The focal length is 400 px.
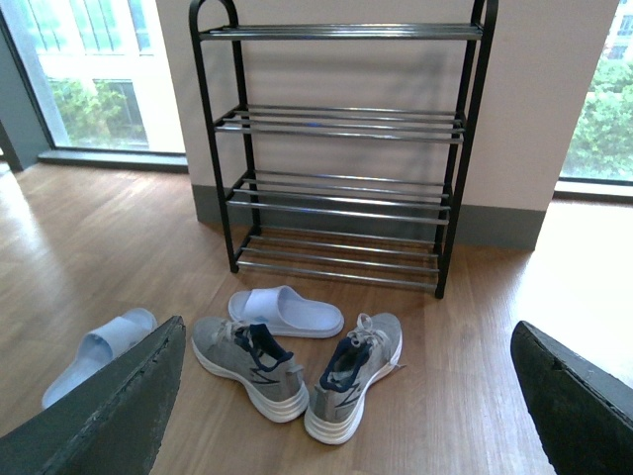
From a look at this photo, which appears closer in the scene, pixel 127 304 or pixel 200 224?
pixel 127 304

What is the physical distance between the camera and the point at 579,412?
0.249 feet

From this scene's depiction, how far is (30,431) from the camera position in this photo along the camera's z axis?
63 millimetres

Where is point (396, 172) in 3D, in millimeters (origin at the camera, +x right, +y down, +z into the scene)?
(199, -174, 988)

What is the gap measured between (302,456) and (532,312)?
1.907 feet

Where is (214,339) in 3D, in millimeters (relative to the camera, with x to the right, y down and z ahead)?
(-190, 181, 727)

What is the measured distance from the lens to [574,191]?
1.30m

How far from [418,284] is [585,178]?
0.88 m

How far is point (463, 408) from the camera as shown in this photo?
668mm

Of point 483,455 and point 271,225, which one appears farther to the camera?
point 271,225

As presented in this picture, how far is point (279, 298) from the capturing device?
82.0 centimetres

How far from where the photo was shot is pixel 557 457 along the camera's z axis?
0.270ft

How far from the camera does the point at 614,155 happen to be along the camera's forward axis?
128.9 centimetres

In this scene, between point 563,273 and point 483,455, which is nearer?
point 483,455

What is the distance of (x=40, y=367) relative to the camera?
0.76 m

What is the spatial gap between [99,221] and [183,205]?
254mm

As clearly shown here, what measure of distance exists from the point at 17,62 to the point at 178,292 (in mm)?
1285
